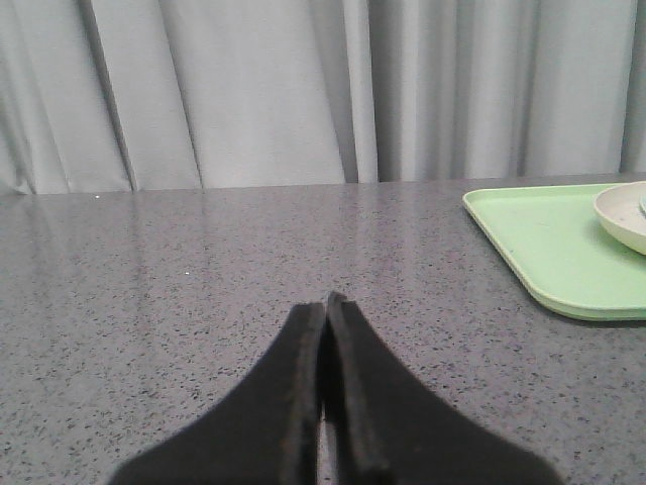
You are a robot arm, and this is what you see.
depth of the point at (595, 385) (inches): 10
the point at (66, 276) camera range (inches): 17
distance between the point at (23, 261) and the point at (568, 300) (inches): 18
true distance the point at (224, 71) to the point at (605, 41) (inches): 18
the point at (224, 71) z distance from camera (inches): 24
